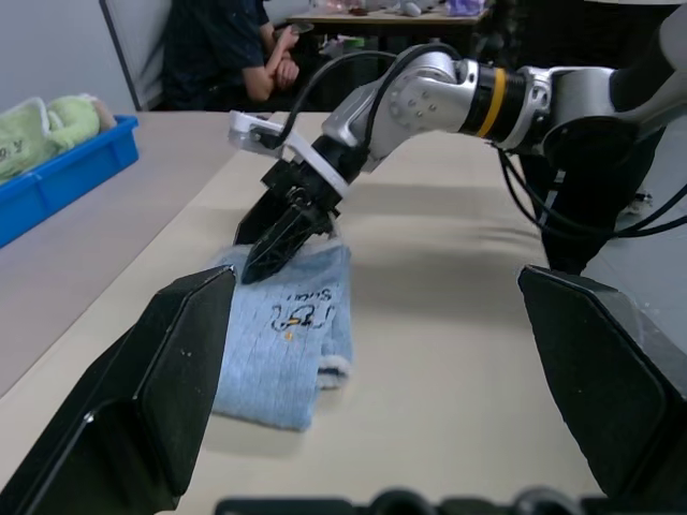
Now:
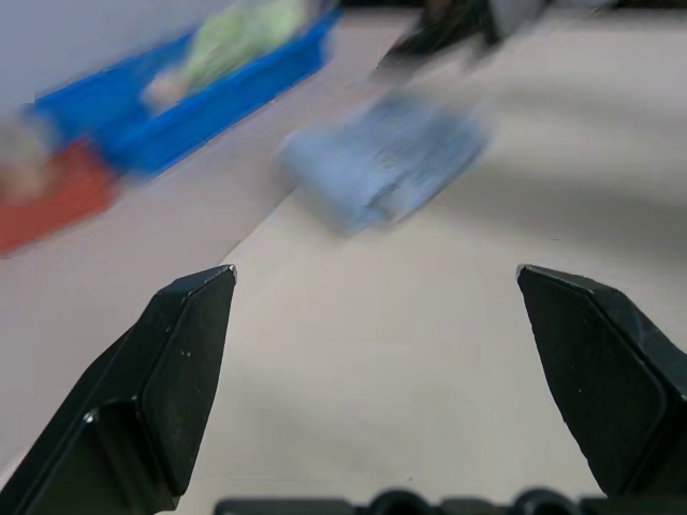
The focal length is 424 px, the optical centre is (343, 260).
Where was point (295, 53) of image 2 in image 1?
[106, 146]
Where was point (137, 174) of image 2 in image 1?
out of view
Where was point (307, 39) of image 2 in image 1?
[120, 129]
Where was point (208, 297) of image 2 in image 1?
on the gripper
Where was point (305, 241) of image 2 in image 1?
hidden
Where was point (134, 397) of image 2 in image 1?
on the gripper
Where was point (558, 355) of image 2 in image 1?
on the gripper
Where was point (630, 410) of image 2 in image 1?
on the gripper
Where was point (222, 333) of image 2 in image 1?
on the gripper
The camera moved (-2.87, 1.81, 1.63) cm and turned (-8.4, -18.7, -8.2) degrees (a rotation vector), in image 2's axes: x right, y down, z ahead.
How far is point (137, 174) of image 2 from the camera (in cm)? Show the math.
Same point in image 1: out of view, so can't triangulate
Depth by eye ≈ 46.8 cm
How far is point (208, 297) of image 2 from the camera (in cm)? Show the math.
Same point in image 1: it moves with the camera, so can't triangulate
Depth by eye ≈ 8.3 cm
